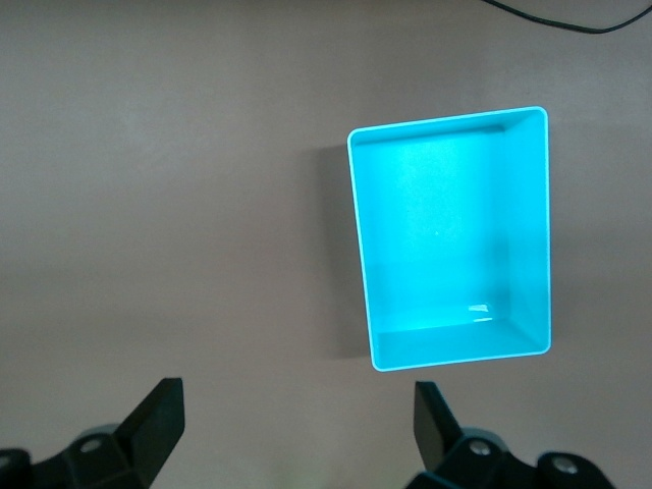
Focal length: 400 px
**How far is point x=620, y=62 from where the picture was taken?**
Point x=620, y=62 appears at a camera distance of 0.547 m.

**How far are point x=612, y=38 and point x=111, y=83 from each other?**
Measured point to point, point x=612, y=38 and point x=111, y=83 are 0.711 m apart.

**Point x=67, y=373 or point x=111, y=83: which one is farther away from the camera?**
Comparing point x=111, y=83 and point x=67, y=373, the more distant object is point x=67, y=373.

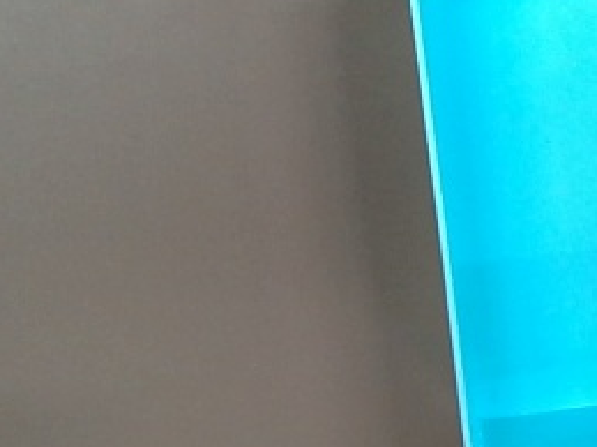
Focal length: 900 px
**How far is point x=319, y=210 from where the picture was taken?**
Point x=319, y=210 appears at a camera distance of 0.599 m.

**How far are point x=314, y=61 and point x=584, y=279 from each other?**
Measured point to point, point x=314, y=61 and point x=584, y=279 are 0.231 m apart.

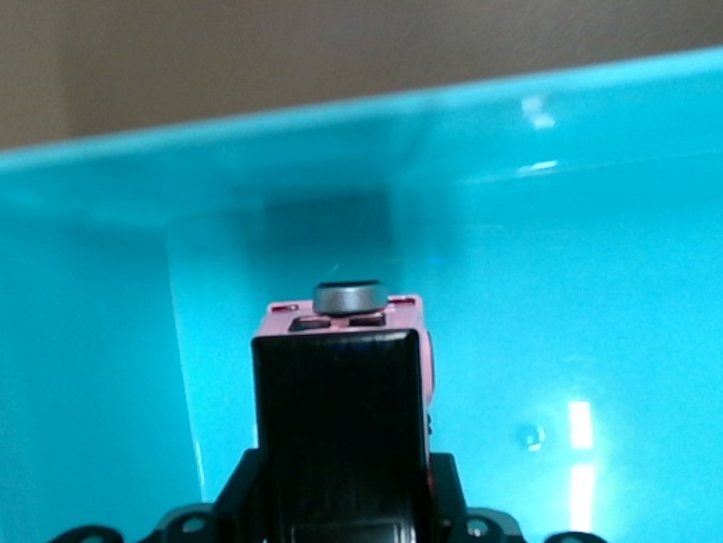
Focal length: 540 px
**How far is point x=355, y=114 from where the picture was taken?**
Point x=355, y=114 appears at a camera distance of 0.150 m.

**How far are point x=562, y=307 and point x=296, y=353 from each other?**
Measured point to point, point x=562, y=307 and point x=296, y=353 are 0.129 m apart.

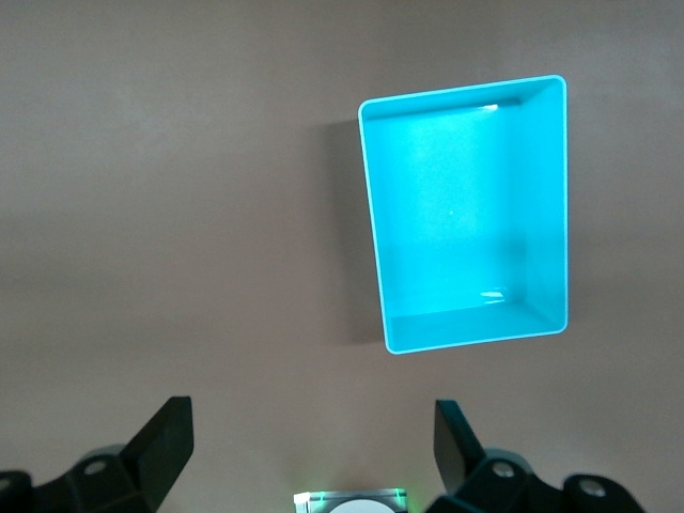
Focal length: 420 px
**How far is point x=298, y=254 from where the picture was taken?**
Point x=298, y=254 appears at a camera distance of 0.619 m.

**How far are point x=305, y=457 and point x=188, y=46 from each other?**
Measured point to point, point x=305, y=457 and point x=188, y=46 are 0.658 m apart.

